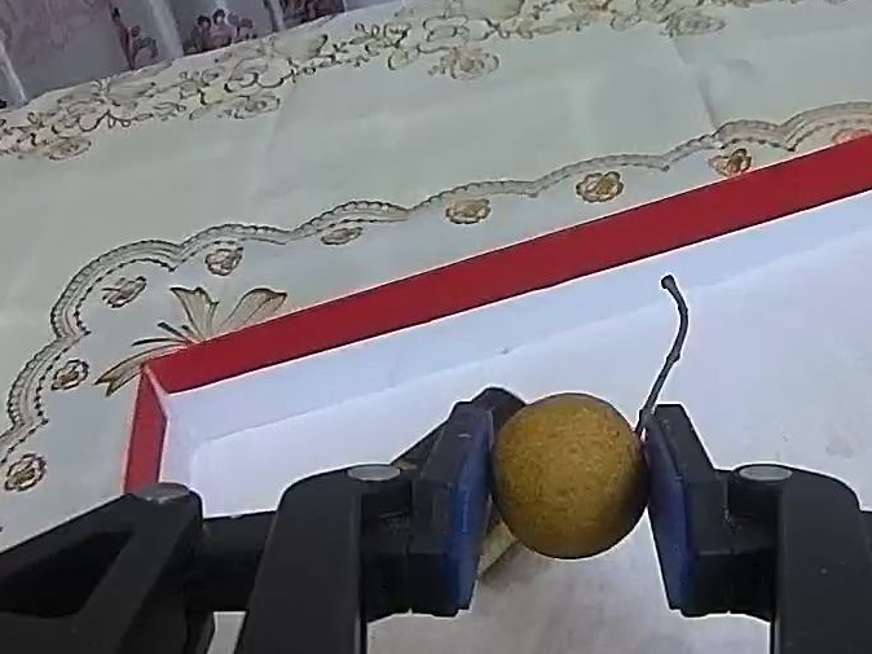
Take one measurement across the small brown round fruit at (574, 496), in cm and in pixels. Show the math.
Physical size ~ 2.3 cm
Edges: (546, 398), (591, 555)
Apparent size = sqrt((591 - 546)**2 + (555 - 398)**2) = 163 px
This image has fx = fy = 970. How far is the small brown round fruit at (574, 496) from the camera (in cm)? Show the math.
Depth = focal length * physical size / apparent size = 970 * 2.3 / 163 = 13.7 cm
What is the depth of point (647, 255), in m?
0.309
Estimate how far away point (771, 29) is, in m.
0.488
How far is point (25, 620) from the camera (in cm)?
6.5
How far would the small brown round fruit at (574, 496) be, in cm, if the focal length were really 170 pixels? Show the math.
Depth = focal length * physical size / apparent size = 170 * 2.3 / 163 = 2.4 cm
